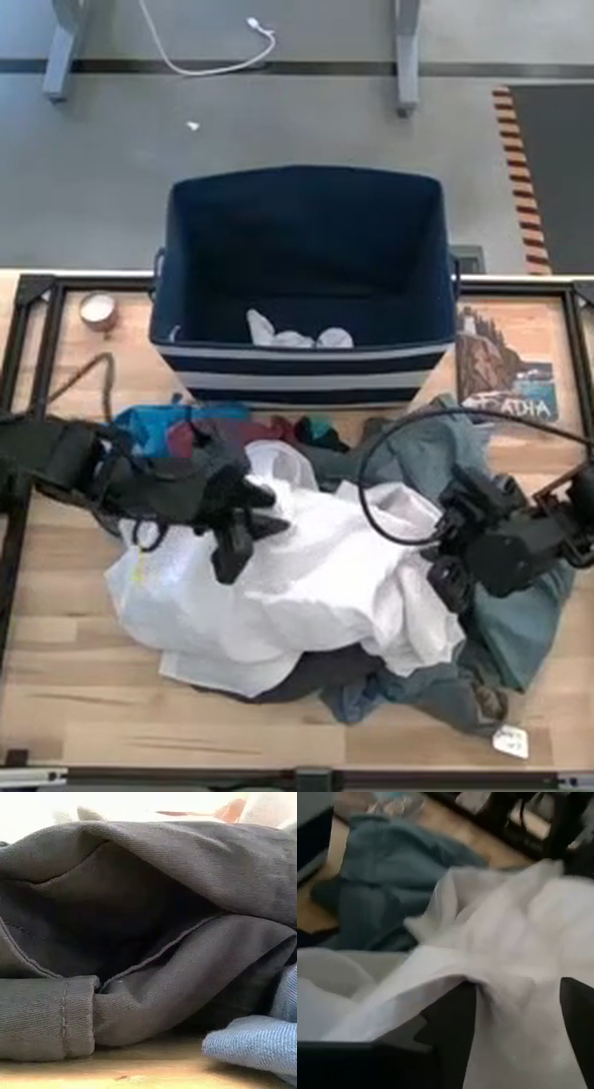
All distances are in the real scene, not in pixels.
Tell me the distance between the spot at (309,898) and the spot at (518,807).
Best guess: 42cm.

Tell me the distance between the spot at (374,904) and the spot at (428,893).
Best guess: 6cm.

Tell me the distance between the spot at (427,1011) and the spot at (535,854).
Best guess: 54cm.

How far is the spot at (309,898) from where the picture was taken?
37cm or so.

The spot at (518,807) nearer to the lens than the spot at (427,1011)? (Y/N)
N.

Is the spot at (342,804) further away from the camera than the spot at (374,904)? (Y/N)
Y.

